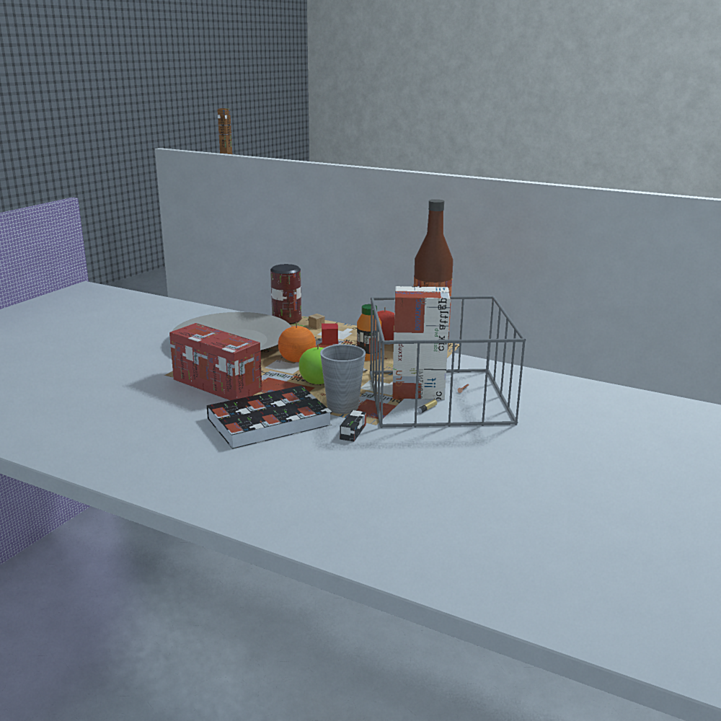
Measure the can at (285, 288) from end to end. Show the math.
Physical size ≈ 12.4 cm
Opposite edges: (285, 264), (285, 321)
Size in the image = 321 - 264 = 57 px
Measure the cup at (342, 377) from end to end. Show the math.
Physical size ≈ 11.9 cm
Opposite edges: (342, 344), (342, 413)
Size in the image = 413 - 344 = 69 px
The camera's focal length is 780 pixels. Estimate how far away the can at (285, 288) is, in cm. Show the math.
Depth = focal length · physical size / size in the image = 780 · 12.4 / 57 = 169.7 cm
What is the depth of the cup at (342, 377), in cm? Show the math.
Depth = focal length · physical size / size in the image = 780 · 11.9 / 69 = 134.5 cm
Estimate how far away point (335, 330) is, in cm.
161.5
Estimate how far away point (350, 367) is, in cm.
128.6
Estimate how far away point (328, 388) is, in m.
1.315
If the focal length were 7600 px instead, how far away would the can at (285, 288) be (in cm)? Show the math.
Depth = focal length · physical size / size in the image = 7600 · 12.4 / 57 = 1653.3 cm
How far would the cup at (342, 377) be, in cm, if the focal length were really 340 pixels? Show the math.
Depth = focal length · physical size / size in the image = 340 · 11.9 / 69 = 58.6 cm
